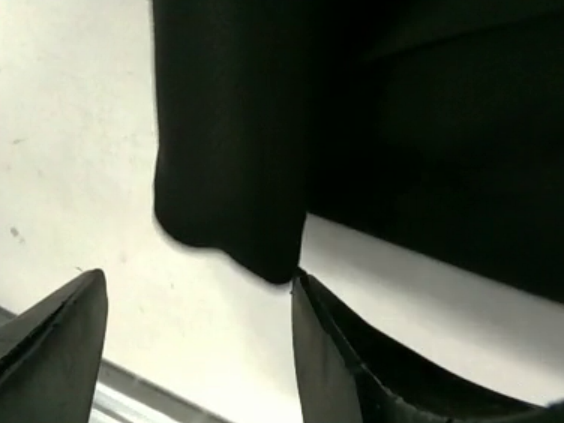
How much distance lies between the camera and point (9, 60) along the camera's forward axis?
18.8 centimetres

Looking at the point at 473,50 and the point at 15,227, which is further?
the point at 15,227

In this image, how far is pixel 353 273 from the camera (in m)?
0.17

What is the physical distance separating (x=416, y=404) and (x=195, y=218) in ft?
0.24

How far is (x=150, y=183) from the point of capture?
18.6 centimetres

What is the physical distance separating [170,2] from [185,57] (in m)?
0.01

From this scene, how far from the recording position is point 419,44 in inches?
5.07

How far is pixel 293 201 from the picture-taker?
0.13 meters

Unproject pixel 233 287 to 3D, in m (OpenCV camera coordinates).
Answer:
(-0.016, 0.024, 0.190)

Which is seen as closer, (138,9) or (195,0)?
(195,0)

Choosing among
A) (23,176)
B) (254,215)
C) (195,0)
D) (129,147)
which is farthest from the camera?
(23,176)

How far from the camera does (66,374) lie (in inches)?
4.20

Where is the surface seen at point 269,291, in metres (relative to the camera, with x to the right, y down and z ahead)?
(-0.004, 0.025, 0.185)

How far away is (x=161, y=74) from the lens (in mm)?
122

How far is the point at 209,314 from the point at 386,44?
11.0cm

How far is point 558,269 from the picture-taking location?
14.0cm

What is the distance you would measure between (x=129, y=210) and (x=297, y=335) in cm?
8.5

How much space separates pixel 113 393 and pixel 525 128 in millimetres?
189

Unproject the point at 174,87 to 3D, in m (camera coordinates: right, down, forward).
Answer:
(-0.022, -0.025, 0.119)

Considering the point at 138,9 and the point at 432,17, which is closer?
the point at 432,17

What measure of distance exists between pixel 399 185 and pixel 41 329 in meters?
0.09

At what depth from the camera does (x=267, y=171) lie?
12.4 cm

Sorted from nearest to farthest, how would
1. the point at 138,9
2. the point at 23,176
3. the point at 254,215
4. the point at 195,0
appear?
1. the point at 195,0
2. the point at 254,215
3. the point at 138,9
4. the point at 23,176
